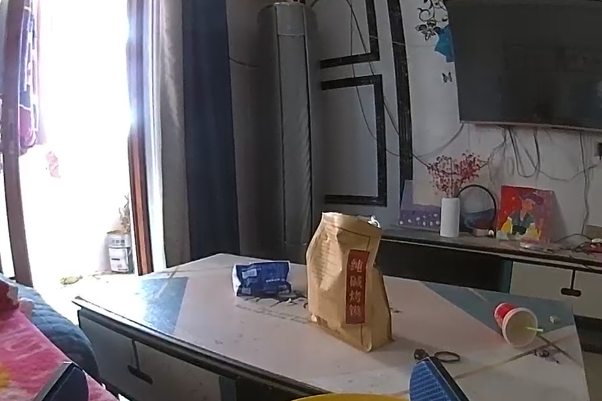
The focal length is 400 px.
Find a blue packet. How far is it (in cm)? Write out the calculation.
Pixel: (263, 278)
Edge pixels: (234, 281), (287, 277)
Size in the image = √((287 - 234)² + (281 - 277)²) = 53 px
True size ≈ 14.8 cm
Distance = focal length × true size / size in the image = 400 × 14.8 / 53 = 111.7 cm
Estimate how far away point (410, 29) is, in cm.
190.1
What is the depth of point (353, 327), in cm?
73.8
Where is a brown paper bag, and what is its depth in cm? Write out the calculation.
Pixel: (346, 284)
Edge pixels: (340, 213), (352, 344)
Size in the image = √((352 - 340)² + (344 - 213)²) = 132 px
True size ≈ 25.4 cm
Distance = focal length × true size / size in the image = 400 × 25.4 / 132 = 77.0 cm
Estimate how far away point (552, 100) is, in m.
1.42
